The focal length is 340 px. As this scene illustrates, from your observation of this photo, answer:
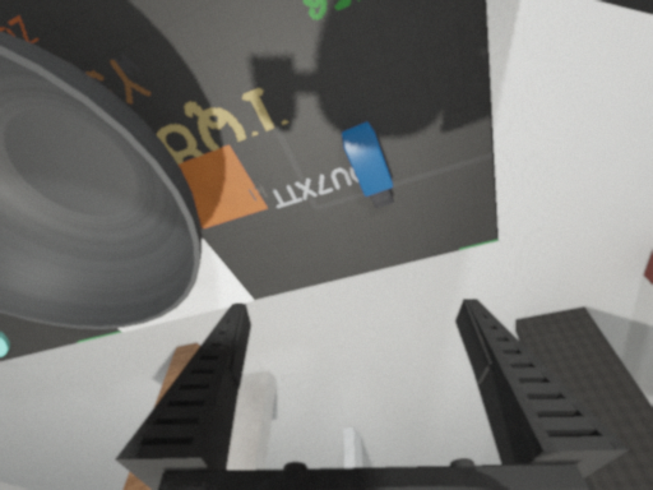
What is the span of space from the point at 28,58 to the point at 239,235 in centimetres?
14.2

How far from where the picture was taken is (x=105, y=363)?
182.2cm

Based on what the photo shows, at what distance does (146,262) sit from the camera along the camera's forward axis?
228mm

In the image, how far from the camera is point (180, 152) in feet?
0.64

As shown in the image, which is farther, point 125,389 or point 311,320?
point 125,389

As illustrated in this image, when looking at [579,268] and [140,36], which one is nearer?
[140,36]

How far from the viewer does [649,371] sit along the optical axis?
1.82 m

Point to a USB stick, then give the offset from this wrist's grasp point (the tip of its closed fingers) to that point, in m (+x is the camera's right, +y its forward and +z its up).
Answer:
[369,163], offset (0.014, 0.065, 0.070)

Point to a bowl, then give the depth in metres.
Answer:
(87, 202), 0.216 metres

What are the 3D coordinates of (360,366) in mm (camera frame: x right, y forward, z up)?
(181, 1817, -652)

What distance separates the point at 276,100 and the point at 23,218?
182mm

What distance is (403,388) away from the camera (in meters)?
1.98

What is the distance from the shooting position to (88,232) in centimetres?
23.0

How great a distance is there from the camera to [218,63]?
0.16 metres

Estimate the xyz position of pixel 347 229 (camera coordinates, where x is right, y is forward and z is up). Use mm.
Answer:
(14, 233, 11)

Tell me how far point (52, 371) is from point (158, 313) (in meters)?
2.31

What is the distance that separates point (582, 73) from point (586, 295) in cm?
95.2

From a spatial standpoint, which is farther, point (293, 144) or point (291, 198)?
point (291, 198)

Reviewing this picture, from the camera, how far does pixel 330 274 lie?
26.5 centimetres
